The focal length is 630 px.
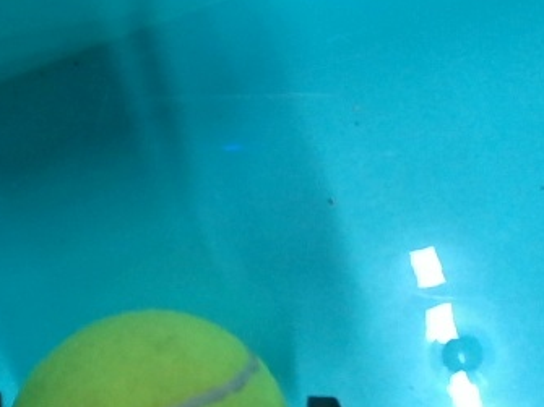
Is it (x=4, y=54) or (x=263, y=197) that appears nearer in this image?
(x=4, y=54)

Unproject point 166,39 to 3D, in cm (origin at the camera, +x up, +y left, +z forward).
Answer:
(4.2, 2.7, 16.0)

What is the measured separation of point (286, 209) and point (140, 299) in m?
0.05

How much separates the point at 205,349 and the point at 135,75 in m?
0.07

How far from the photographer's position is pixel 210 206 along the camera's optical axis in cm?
16.6

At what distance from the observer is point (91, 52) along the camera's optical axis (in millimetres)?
160

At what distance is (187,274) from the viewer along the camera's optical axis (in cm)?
16.9

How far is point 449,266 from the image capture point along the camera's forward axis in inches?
6.70

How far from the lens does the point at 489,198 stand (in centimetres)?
16.8

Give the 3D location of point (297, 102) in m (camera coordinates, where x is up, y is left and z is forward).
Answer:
(0.026, -0.006, 0.163)

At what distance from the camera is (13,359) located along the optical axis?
17.1cm

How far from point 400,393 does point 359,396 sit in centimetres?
1.1

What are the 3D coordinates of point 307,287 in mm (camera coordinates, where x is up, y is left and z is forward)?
(-22, -9, 170)

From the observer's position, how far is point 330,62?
0.16m

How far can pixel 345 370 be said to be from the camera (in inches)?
6.82

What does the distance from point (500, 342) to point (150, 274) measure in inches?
3.73

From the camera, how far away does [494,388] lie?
0.576ft

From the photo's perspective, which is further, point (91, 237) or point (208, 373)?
point (91, 237)

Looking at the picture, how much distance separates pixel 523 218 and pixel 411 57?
0.05 meters

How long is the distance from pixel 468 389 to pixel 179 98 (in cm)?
11.0
